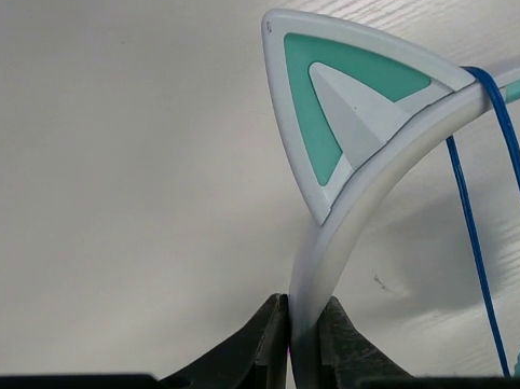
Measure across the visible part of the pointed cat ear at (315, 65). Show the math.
Real size: about 4.1 cm
Edges: (267, 14), (387, 141)
Apparent size = sqrt((387 - 267)^2 + (141 - 14)^2) = 175 px
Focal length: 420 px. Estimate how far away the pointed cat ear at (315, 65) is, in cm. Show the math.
Depth = focal length * real size / apparent size = 420 * 4.1 / 175 = 9.8 cm
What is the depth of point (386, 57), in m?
0.10
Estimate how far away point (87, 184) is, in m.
0.25
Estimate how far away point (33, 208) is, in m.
0.25
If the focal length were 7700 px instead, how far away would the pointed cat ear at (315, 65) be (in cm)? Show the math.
Depth = focal length * real size / apparent size = 7700 * 4.1 / 175 = 180.4 cm
